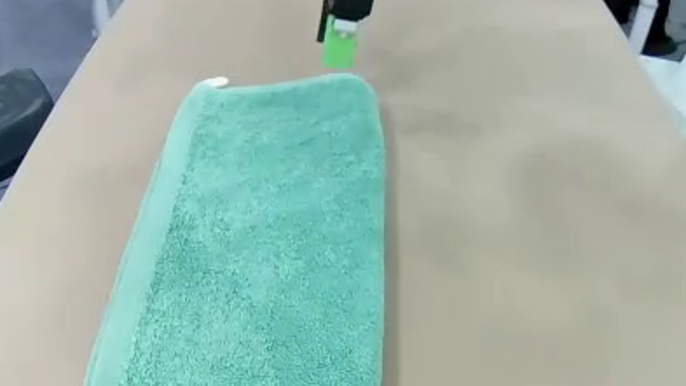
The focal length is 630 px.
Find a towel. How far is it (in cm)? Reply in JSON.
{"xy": [250, 259], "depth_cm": 40.9}
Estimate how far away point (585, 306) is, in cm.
40.9
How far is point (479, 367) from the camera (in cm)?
37.6
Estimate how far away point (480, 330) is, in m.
0.393
